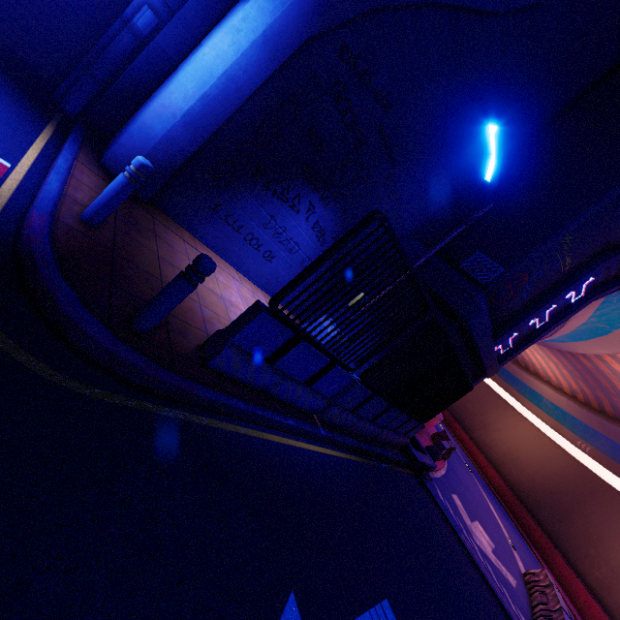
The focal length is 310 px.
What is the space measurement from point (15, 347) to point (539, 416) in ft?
141

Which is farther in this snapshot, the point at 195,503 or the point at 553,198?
the point at 553,198

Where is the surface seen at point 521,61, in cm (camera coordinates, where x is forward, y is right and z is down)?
(750, 512, -601)

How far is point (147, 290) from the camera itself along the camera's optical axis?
3.94 metres

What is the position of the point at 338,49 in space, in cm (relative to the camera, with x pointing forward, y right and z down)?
(585, 54, -491)

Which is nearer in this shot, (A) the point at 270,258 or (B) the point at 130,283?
(B) the point at 130,283

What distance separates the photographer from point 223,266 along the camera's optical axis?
7.29 m

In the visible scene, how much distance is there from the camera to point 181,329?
395cm

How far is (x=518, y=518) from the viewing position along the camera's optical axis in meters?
26.5

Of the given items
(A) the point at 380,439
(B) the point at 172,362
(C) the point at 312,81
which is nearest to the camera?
(B) the point at 172,362

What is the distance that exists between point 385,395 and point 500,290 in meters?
4.47

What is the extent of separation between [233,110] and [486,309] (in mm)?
7469

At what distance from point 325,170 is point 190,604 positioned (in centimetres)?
747

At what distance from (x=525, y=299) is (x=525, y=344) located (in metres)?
2.66

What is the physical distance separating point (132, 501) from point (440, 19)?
910 cm

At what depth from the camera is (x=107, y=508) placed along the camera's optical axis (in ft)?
6.82

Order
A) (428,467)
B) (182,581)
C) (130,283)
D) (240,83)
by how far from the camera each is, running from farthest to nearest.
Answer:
(428,467) → (240,83) → (130,283) → (182,581)

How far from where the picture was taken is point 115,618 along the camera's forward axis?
5.72 feet

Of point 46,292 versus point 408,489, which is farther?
point 408,489

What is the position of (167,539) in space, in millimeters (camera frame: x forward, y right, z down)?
(2260, -1042, 1670)

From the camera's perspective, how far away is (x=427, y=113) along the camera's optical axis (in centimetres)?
739

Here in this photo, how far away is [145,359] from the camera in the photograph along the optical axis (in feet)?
10.0

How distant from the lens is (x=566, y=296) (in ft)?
33.3
